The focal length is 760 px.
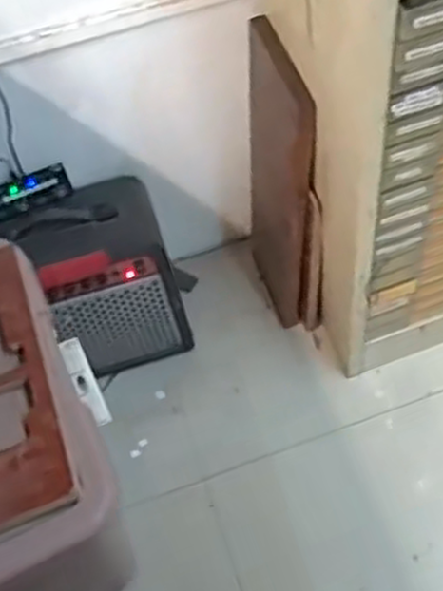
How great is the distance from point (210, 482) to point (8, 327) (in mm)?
440

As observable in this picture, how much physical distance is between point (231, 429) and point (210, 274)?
0.296 m

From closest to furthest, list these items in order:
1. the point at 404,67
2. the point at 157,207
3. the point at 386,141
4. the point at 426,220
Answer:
the point at 404,67 → the point at 386,141 → the point at 426,220 → the point at 157,207

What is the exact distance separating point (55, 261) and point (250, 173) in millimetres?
351

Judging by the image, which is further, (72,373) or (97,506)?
(72,373)

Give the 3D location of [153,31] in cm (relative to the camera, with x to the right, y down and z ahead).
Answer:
(-9.0, -35.5, 104.4)

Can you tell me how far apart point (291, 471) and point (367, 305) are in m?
0.296

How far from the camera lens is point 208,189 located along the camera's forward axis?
1326 millimetres

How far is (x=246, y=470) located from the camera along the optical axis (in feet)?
3.872

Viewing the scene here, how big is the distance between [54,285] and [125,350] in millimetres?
198

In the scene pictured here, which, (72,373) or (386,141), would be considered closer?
(386,141)

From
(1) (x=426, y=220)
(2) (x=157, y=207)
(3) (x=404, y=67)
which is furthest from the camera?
(2) (x=157, y=207)

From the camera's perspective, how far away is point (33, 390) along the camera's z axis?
2.868ft

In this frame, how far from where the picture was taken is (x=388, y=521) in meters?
1.115

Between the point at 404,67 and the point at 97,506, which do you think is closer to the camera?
the point at 404,67

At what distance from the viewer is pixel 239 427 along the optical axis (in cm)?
126.2

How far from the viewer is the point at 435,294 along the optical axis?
1.130 metres

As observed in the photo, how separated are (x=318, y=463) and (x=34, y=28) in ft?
2.396

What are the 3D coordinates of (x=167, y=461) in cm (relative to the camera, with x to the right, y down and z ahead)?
(-8.7, 27.3, 124.1)

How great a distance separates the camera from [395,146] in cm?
80.2

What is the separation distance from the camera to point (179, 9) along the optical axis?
3.338 ft

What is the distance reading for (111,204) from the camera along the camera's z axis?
1.176 m

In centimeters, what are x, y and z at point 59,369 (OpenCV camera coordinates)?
(-18.8, 8.7, 89.8)
